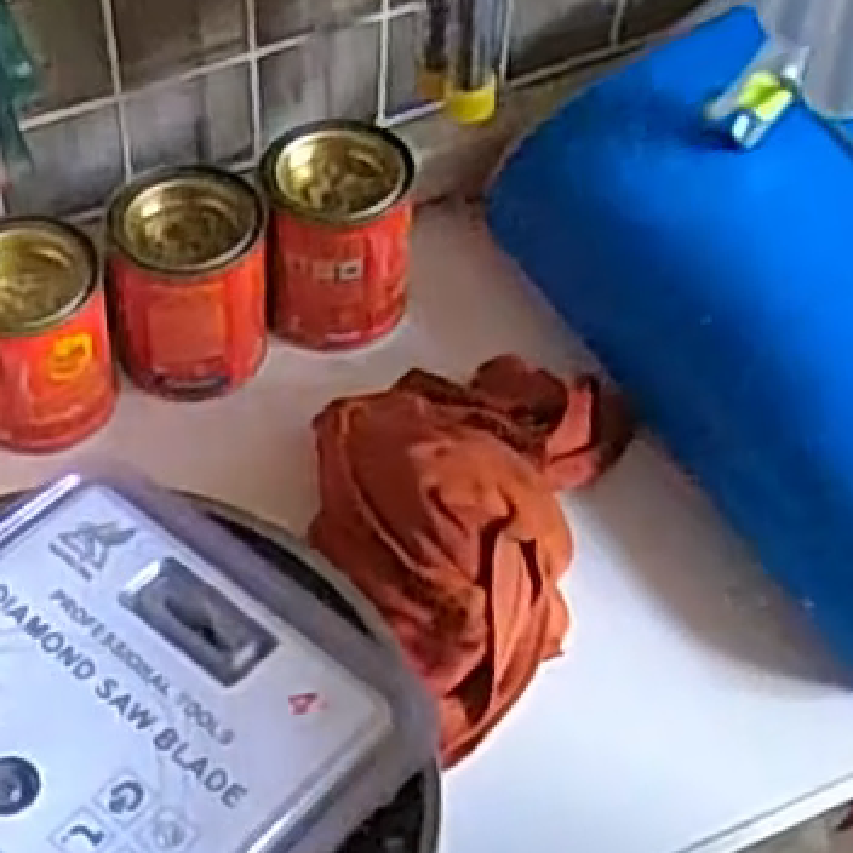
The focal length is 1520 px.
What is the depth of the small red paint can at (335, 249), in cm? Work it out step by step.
Edges: (335, 119), (335, 351)
True size ≈ 8.5 cm
Size in the image = 351 - 119 = 232 px
Depth = focal length · true size / size in the image = 1520 · 8.5 / 232 = 55.7 cm
